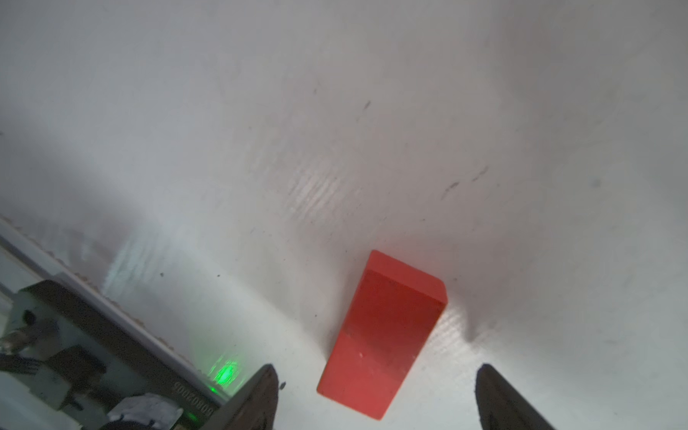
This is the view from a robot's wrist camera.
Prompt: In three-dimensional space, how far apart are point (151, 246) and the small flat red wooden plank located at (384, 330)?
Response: 10.7 centimeters.

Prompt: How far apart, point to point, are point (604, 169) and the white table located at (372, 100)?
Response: 7.2 centimeters.

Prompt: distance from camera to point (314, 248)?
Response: 10.4 centimeters.

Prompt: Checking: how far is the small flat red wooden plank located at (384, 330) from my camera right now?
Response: 9.2 centimeters.

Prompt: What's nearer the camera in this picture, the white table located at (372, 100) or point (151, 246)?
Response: The white table located at (372, 100).

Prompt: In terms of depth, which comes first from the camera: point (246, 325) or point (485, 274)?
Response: Point (485, 274).

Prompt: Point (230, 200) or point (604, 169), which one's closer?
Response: Point (604, 169).

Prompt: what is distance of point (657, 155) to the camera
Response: 6.8 centimeters.

